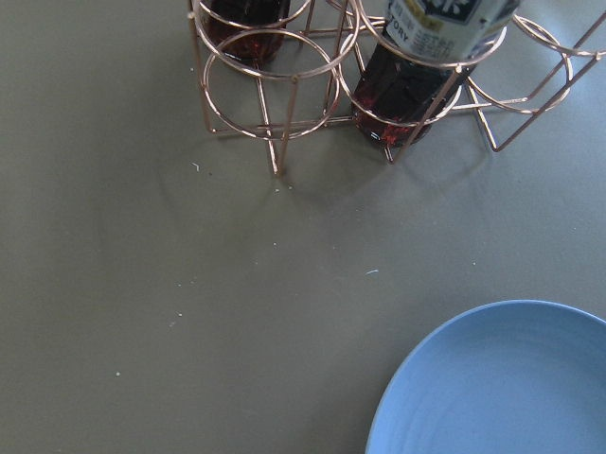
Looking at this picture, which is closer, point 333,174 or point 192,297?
point 192,297

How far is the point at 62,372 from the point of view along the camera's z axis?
26.3 centimetres

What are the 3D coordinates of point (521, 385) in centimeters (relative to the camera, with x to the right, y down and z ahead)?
(14.6, 10.5, 29.4)

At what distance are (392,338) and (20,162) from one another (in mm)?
282

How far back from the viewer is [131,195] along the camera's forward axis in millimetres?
306

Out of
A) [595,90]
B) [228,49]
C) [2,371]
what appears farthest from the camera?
[595,90]

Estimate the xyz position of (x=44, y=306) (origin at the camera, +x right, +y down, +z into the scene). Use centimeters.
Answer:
(-16.1, 4.8, 27.4)

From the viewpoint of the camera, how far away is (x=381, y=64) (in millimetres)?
271

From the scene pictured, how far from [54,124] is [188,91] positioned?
0.099 meters

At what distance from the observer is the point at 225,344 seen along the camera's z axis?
0.920 feet

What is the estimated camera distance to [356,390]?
0.282 meters

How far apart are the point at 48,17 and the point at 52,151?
0.121 meters

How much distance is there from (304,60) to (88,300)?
245 millimetres

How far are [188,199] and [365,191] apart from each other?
0.128m

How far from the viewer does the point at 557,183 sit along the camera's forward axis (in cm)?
35.4

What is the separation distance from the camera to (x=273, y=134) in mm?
334

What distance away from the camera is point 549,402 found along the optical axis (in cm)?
29.3

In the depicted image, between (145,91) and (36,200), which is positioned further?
(145,91)

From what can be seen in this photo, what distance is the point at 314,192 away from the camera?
32.4 centimetres

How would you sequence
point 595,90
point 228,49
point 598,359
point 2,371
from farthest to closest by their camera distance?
point 595,90 > point 228,49 > point 598,359 > point 2,371

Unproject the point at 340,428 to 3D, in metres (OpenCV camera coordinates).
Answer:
(0.023, 0.124, 0.273)

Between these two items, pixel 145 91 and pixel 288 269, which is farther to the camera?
pixel 145 91

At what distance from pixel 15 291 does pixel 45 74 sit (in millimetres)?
165
